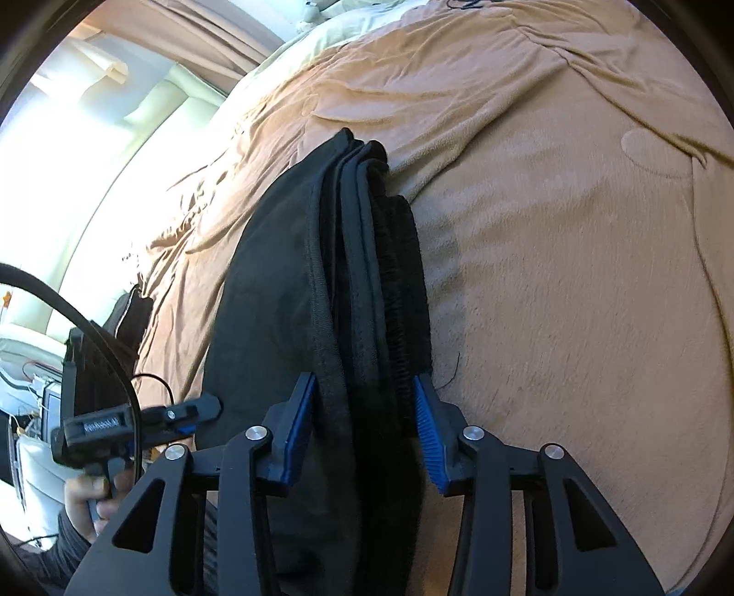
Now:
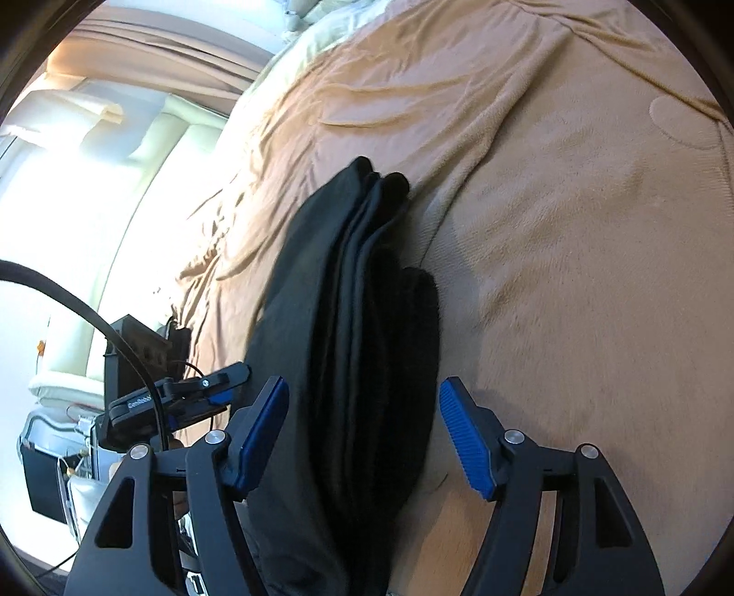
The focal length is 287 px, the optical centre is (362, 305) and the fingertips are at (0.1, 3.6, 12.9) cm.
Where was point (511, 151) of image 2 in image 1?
[478, 160]
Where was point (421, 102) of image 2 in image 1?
[409, 107]
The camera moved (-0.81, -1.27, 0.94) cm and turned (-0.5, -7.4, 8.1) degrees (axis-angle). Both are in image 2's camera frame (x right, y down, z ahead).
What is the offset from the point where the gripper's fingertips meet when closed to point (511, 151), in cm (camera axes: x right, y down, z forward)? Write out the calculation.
In image 1: (478, 160)
Lens distortion: too large to triangulate
Estimated depth ≈ 12.8 cm
Right of the camera ≈ 8.4 cm
Down from the camera ≈ -8.7 cm
Offset = (right, down, depth) − fingertips = (8.4, -8.7, 12.8) − (0.1, 3.6, 12.9) = (8.3, -12.3, -0.1) cm
Between the fingers? no
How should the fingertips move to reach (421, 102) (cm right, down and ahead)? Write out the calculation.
In image 1: (409, 107)
Lens distortion: too large to triangulate
Estimated depth ≈ 21.2 cm
Right of the camera ≈ 5.5 cm
Down from the camera ≈ -18.9 cm
Offset = (right, down, depth) − fingertips = (5.5, -18.9, 21.2) − (0.1, 3.6, 12.9) = (5.4, -22.5, 8.3) cm
Between the fingers? no
